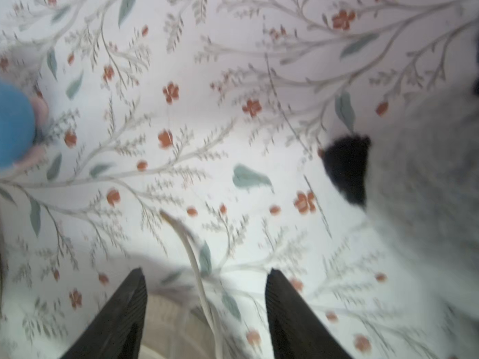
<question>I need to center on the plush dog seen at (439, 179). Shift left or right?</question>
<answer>Should be right.</answer>
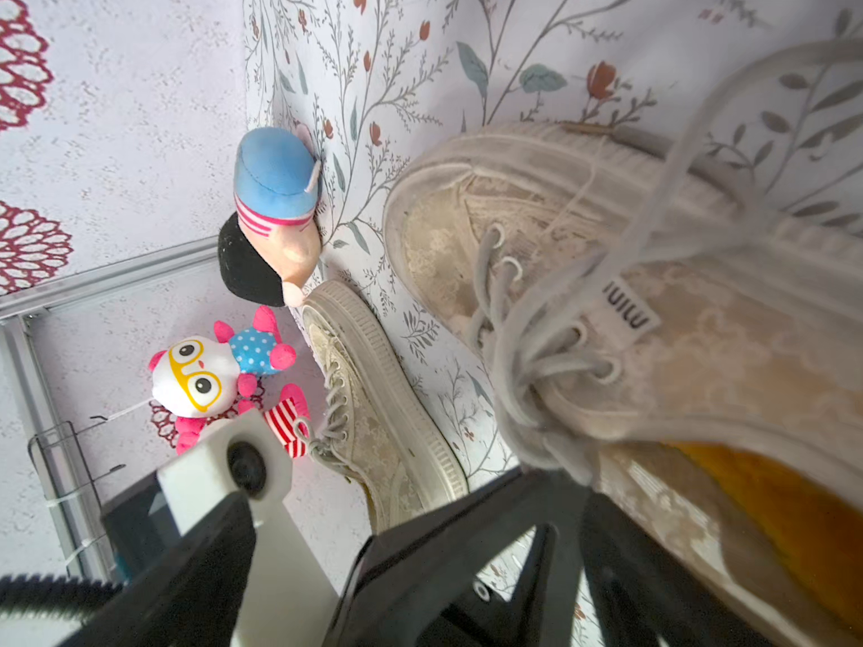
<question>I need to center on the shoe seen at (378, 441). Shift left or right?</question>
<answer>Should be left.</answer>
